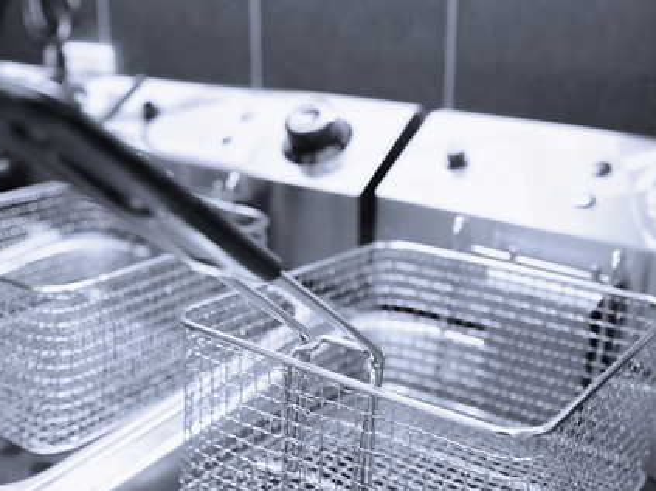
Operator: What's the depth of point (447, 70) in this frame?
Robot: It's about 110.8 centimeters away.
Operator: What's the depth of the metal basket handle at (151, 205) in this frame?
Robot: It's about 56.9 centimeters away.
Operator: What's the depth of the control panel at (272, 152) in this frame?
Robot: It's about 96.5 centimeters away.
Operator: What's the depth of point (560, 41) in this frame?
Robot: It's about 103.2 centimeters away.
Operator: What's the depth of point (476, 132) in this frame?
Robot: It's about 91.5 centimeters away.
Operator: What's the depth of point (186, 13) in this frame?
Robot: It's about 126.4 centimeters away.
